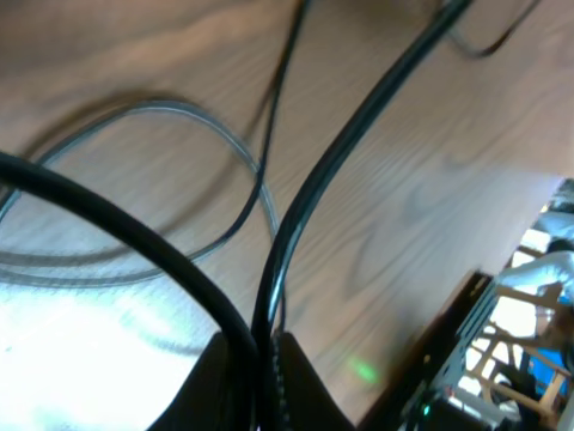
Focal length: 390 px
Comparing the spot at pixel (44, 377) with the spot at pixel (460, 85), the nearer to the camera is the spot at pixel (44, 377).
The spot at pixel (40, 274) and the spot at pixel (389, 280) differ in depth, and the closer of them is the spot at pixel (40, 274).
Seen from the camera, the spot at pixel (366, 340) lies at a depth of 36.7 centimeters.
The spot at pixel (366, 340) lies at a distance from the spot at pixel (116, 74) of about 30.7 centimeters.
